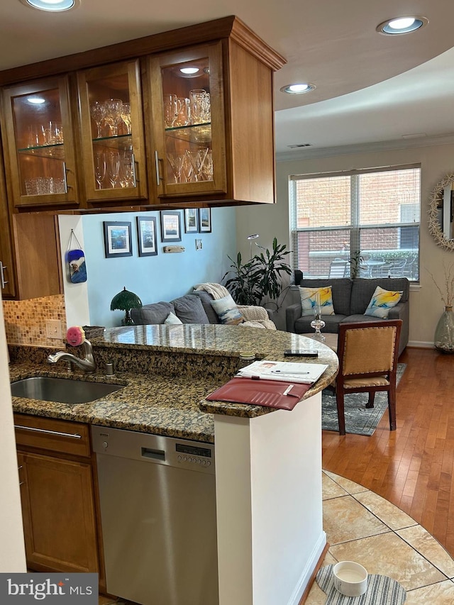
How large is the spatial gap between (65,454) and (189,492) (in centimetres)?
62

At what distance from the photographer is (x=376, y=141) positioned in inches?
259

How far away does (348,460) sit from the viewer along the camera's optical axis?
3.57 m

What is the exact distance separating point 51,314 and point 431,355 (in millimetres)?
5079

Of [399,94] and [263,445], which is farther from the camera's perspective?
[399,94]

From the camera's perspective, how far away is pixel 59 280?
9.28 feet

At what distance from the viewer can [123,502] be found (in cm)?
209

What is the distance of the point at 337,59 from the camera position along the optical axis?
2.37 metres

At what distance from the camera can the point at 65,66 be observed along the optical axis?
2.27m

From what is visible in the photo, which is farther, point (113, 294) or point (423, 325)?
point (423, 325)

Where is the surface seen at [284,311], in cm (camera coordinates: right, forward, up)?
(88, 760, -14)

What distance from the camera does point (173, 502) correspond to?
1972 mm

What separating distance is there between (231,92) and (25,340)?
6.28 ft

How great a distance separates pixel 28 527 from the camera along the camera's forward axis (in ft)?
7.69

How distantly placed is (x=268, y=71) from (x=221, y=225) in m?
4.93

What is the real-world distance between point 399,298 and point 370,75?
4.13 meters

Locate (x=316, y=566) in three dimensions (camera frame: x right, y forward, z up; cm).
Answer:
(44, 244, -128)

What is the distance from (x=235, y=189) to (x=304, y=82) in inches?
42.0

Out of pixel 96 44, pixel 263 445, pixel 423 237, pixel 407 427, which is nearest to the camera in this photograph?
pixel 263 445

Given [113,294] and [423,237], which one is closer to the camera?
[113,294]

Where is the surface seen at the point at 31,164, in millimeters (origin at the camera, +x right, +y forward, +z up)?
(-966, 2480, 684)

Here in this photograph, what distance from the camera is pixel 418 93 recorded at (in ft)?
13.9

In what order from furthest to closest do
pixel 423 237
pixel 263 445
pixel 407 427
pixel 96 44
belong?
pixel 423 237, pixel 407 427, pixel 96 44, pixel 263 445
